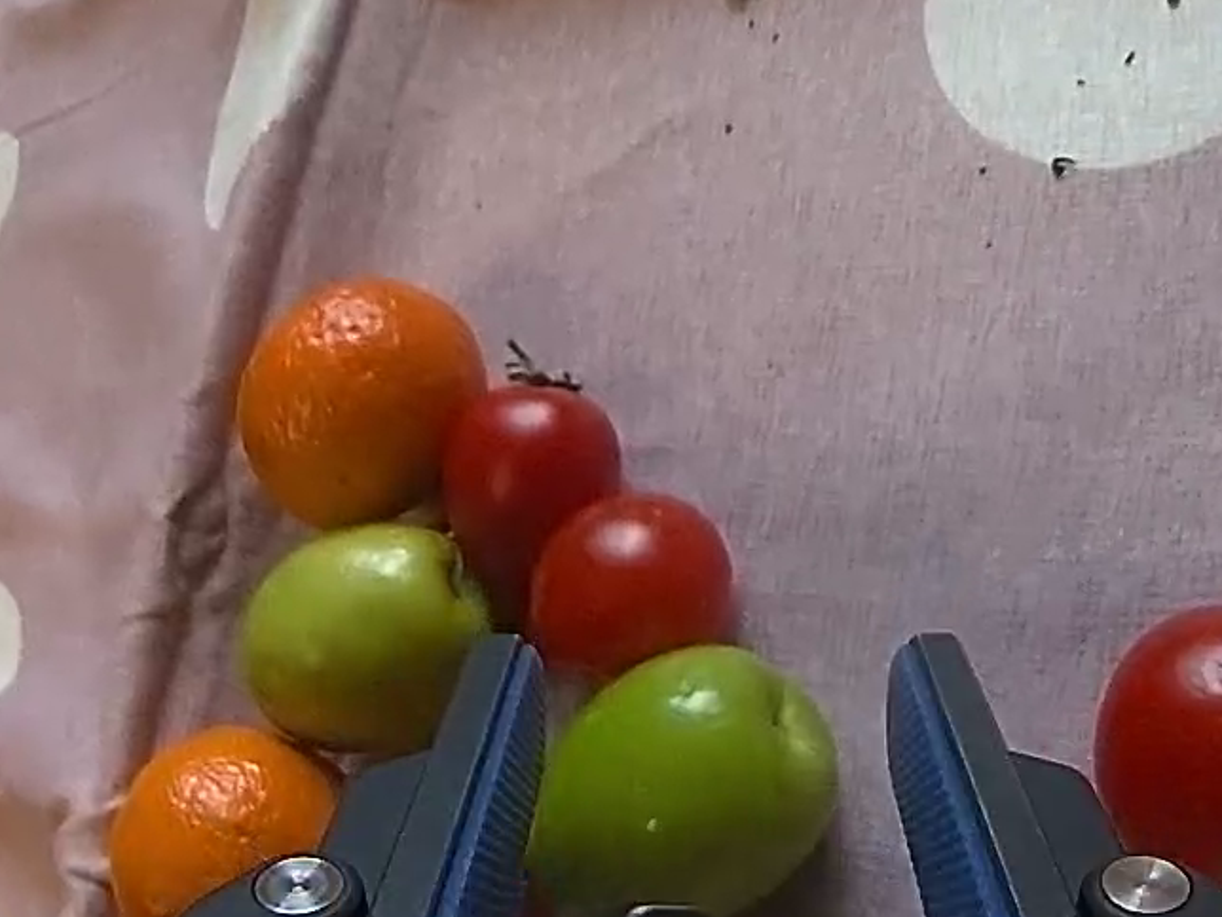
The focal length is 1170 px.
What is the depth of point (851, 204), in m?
0.182
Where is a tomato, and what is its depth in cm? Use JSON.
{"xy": [1217, 720], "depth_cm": 10.6}
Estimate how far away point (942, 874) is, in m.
0.087
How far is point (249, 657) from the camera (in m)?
0.171
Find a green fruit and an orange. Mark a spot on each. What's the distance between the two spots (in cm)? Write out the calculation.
Green fruit: at (363, 625), depth ≈ 16.2 cm
Orange: at (353, 393), depth ≈ 17.5 cm
Difference across the image ≈ 3.4 cm
Depth difference = 17.5 − 16.2 = 1.3 cm
Total distance = √(difference across the image² + depth difference²) = √(3.4² + 1.3²) = 3.6 cm
